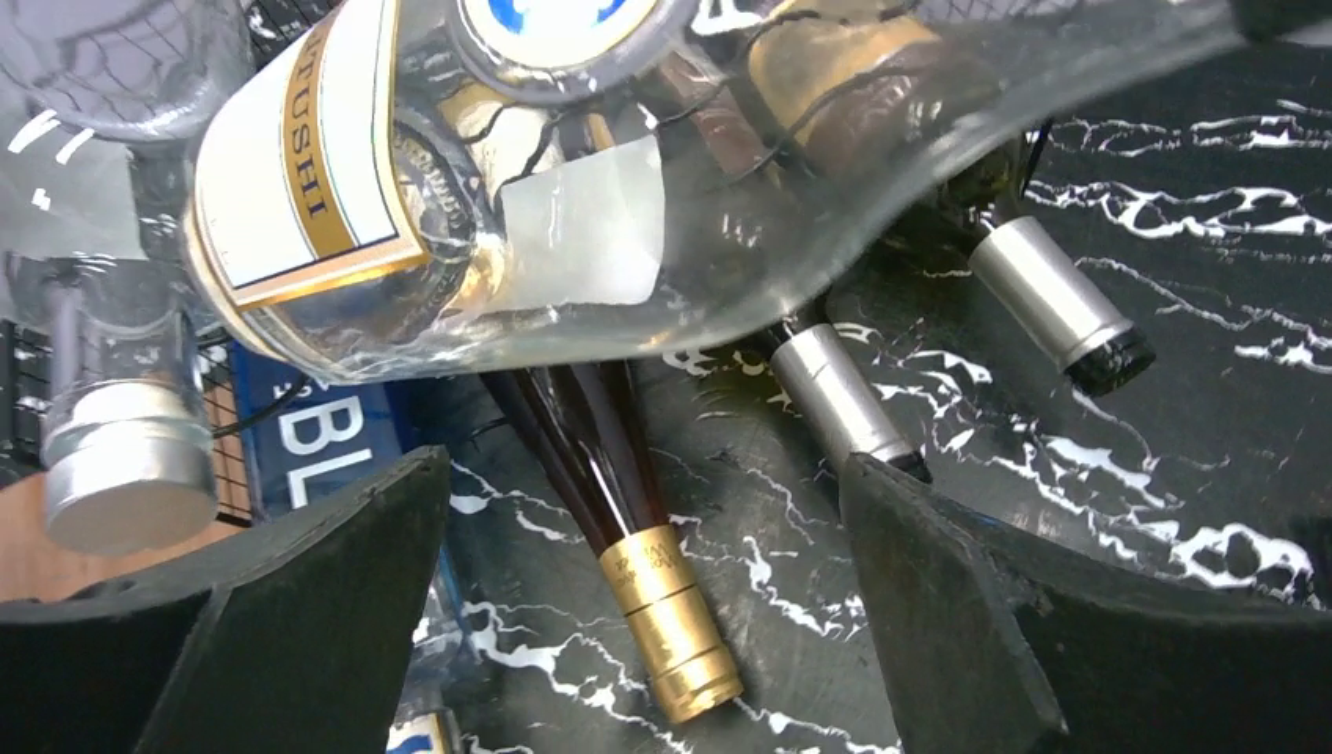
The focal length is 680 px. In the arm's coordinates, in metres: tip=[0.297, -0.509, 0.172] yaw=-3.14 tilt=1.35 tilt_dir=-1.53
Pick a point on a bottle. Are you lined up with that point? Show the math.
Bottle: at (566, 404)
Spot straight below the gripper: (713, 586)
Offset right in the image ~ -0.050 m
Offset up in the image ~ 0.060 m
Image right, in the arm's axes = (cos(yaw), sin(yaw)) = (cos(-3.14), sin(-3.14)) = (-1.000, -0.002)
Image up, in the arm's axes = (-sin(yaw), cos(yaw)) = (0.002, -1.000)
Move = offset right * image right + offset up * image up = -0.050 * (-1.000, -0.002) + 0.060 * (0.002, -1.000) = (0.050, -0.060) m
New position = tip + move = (0.297, -0.509) + (0.050, -0.060) = (0.347, -0.569) m
Length of the move = sqrt(0.050**2 + (-0.060)**2) = 0.078 m
Lined up (within 0.02 m)? 0.078 >= 0.02, so no
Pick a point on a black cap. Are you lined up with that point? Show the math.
Black cap: at (1117, 362)
Spot straight below the gripper: (713, 586)
Offset right in the image ~ 0.148 m
Offset up in the image ~ 0.060 m
Image right, in the arm's axes = (cos(yaw), sin(yaw)) = (cos(-3.14), sin(-3.14)) = (-1.000, -0.002)
Image up, in the arm's axes = (-sin(yaw), cos(yaw)) = (0.002, -1.000)
Move = offset right * image right + offset up * image up = 0.148 * (-1.000, -0.002) + 0.060 * (0.002, -1.000) = (-0.148, -0.060) m
New position = tip + move = (0.297, -0.509) + (-0.148, -0.060) = (0.149, -0.569) m
Length of the move = sqrt((-0.148)**2 + (-0.060)**2) = 0.160 m
Lined up (within 0.02 m)? 0.160 >= 0.02, so no
